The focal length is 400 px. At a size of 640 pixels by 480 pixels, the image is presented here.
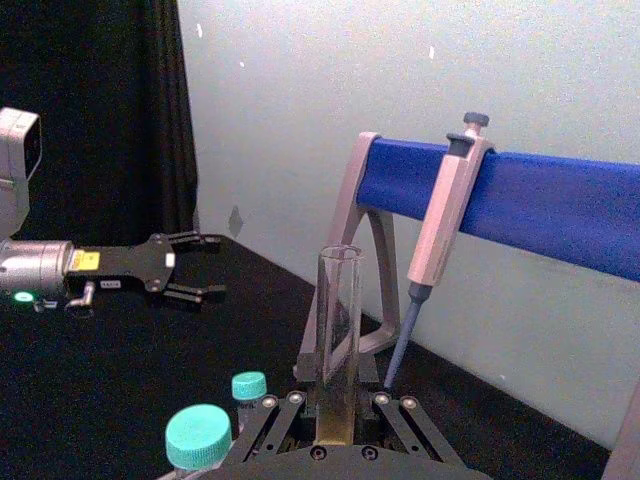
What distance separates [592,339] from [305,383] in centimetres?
35.1

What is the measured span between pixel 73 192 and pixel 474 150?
898mm

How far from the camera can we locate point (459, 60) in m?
0.42

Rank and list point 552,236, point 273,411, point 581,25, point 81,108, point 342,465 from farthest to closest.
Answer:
point 81,108 → point 581,25 → point 552,236 → point 273,411 → point 342,465

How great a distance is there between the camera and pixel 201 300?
0.38 metres

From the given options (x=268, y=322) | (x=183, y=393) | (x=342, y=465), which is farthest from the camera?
(x=268, y=322)

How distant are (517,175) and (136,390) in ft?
1.36

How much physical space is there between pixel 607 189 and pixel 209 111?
2.687 ft

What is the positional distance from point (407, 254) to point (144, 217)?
2.433ft

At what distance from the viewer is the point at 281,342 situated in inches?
20.25

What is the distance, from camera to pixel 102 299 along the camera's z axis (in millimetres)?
605

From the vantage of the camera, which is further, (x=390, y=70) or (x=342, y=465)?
(x=390, y=70)

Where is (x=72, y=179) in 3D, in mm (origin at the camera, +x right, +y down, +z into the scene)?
(-551, -136, 879)

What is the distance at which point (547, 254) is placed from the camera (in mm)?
266

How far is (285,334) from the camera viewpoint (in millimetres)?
533

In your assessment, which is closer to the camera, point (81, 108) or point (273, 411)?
point (273, 411)

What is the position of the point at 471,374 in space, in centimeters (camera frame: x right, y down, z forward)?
(18.3, 16.0, 46.6)

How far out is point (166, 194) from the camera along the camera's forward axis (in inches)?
38.75

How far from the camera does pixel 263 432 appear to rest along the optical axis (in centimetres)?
12.3

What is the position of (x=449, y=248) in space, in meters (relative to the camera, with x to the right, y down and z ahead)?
(0.102, 0.007, 0.305)

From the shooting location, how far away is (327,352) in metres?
0.13

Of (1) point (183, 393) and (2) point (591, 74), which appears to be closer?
(2) point (591, 74)

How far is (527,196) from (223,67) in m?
0.71
